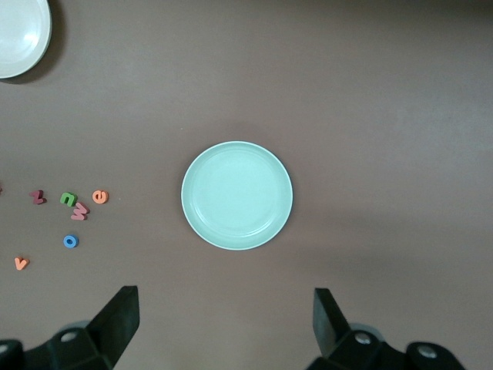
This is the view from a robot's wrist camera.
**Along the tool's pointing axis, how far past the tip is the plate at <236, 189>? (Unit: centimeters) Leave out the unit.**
39

